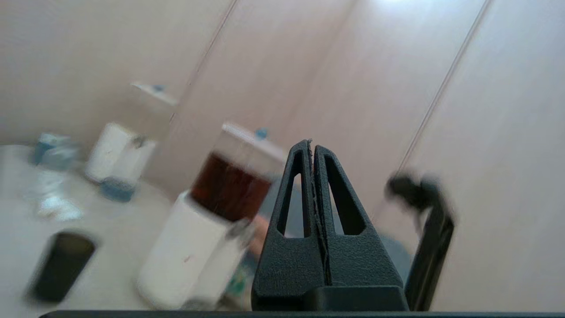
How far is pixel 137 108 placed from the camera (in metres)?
1.338

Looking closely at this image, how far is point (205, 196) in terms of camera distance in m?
0.673

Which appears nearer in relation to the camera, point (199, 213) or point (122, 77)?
point (199, 213)

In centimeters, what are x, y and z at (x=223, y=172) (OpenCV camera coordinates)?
(-13.7, 2.5, 67.3)

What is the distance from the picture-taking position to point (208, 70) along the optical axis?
126.6 cm

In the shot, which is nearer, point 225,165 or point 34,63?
point 225,165

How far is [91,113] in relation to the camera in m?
1.232

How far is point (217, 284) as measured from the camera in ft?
2.222

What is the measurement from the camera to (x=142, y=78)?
131.0 centimetres

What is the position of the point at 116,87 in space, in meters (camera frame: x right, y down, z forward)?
(-0.730, -0.328, 1.259)

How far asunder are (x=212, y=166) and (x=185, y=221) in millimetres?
143

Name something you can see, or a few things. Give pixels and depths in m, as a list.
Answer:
- cup [62,266]: 0.519 m

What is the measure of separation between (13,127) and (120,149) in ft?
1.211

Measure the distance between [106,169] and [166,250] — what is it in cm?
72.5

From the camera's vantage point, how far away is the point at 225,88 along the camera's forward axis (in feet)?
4.282

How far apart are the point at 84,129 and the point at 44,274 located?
0.903m

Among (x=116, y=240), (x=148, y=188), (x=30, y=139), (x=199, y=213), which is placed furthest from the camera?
(x=148, y=188)

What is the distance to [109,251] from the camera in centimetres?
80.2
